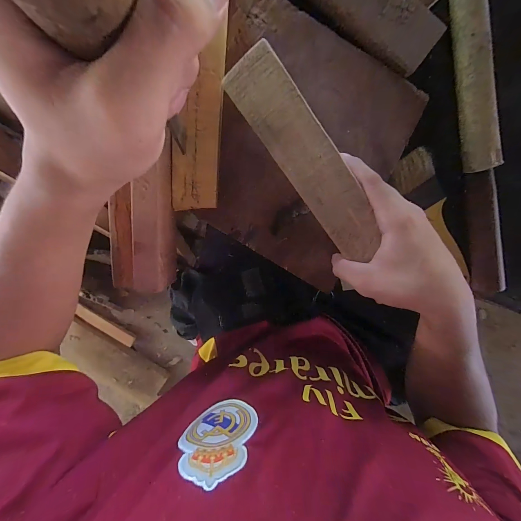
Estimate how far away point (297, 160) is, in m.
0.233
